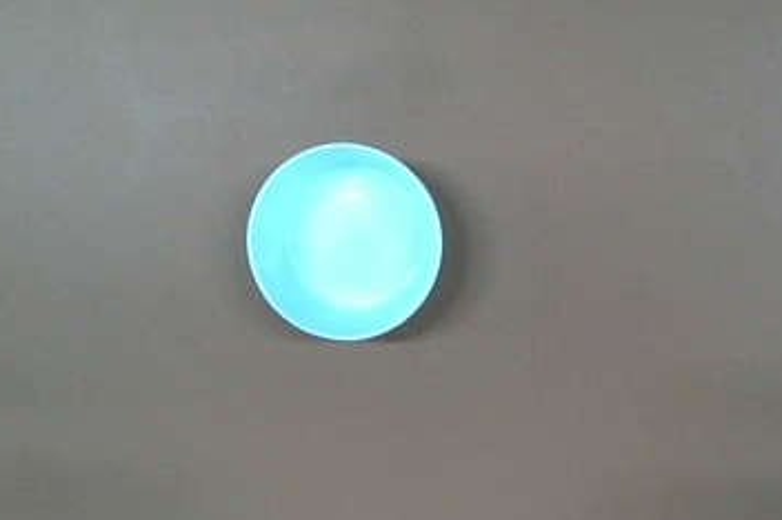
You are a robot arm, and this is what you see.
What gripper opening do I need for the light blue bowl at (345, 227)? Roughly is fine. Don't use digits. Twelve centimetres
